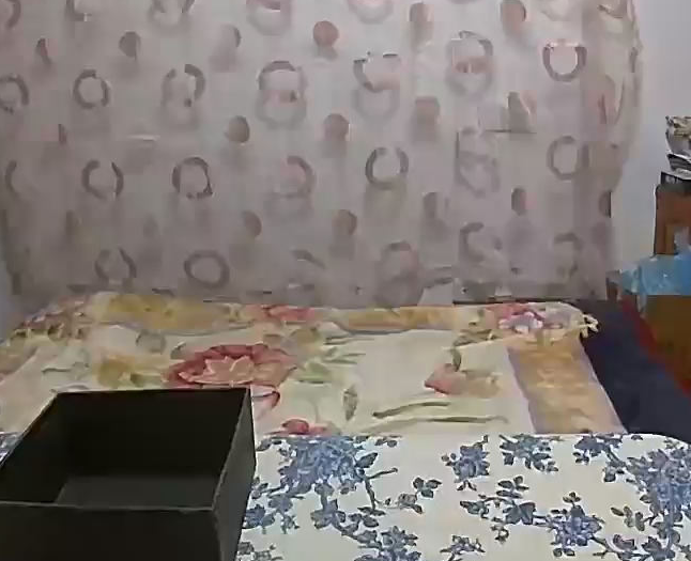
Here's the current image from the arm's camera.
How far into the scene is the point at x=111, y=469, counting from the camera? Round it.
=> Approximately 0.4 m.
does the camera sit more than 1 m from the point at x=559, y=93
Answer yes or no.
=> yes
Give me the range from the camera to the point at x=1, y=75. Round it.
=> Roughly 2.1 m from the viewpoint.
